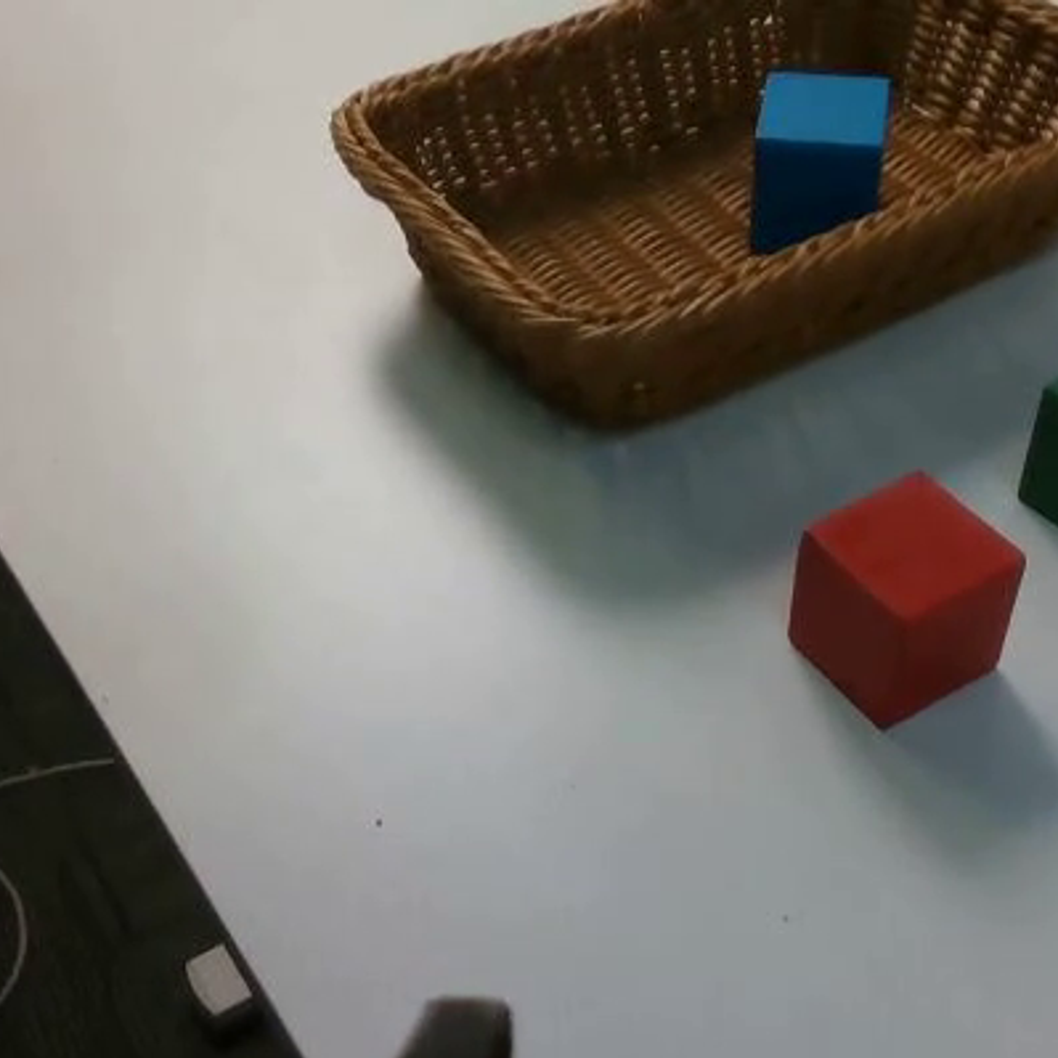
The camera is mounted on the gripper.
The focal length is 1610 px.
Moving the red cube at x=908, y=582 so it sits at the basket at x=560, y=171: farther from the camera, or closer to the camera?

farther

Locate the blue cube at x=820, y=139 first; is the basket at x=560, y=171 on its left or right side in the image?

left

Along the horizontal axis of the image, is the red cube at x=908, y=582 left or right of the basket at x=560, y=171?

right

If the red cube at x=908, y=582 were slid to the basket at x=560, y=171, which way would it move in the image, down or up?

up

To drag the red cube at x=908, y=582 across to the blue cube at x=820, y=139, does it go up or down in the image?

up

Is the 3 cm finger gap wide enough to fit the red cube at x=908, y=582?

no

